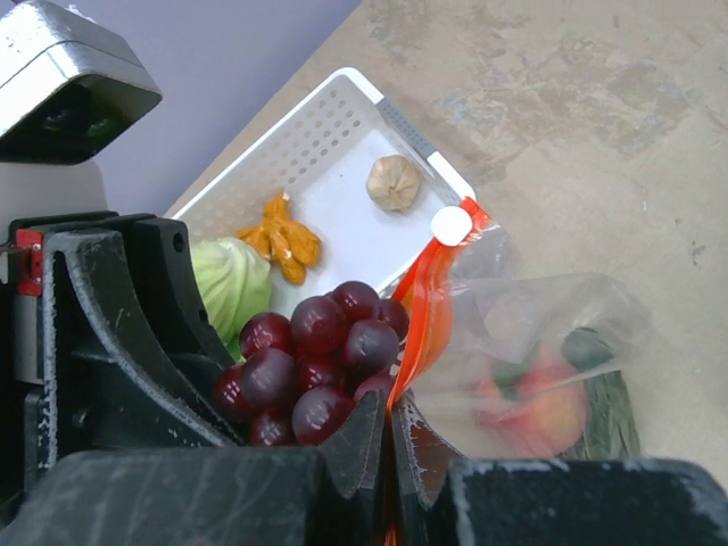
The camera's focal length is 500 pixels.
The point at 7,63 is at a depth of 6 inches.
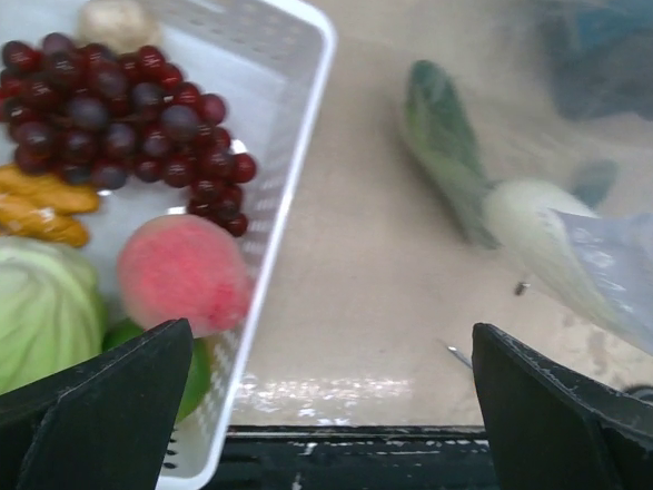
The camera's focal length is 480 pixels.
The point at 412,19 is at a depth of 16 inches.
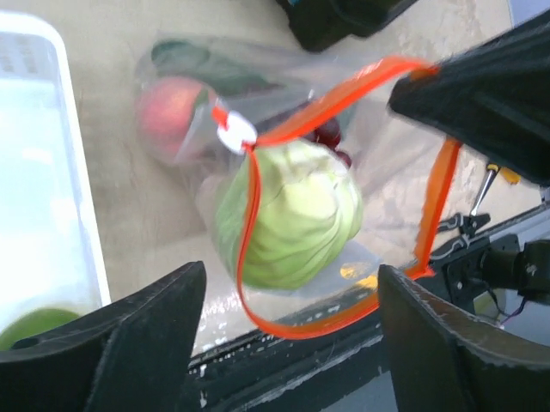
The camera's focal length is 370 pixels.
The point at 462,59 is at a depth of 6 inches.
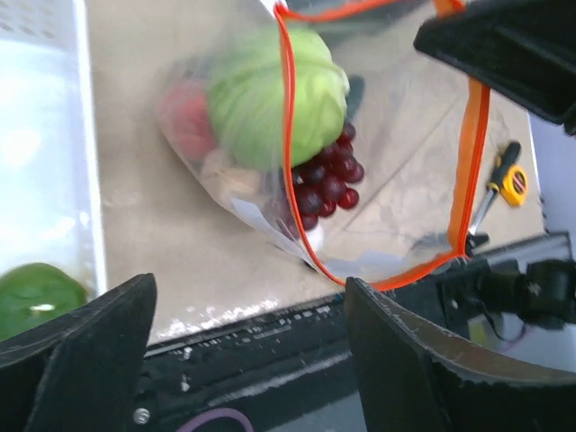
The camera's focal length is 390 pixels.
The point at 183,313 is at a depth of 15 inches.
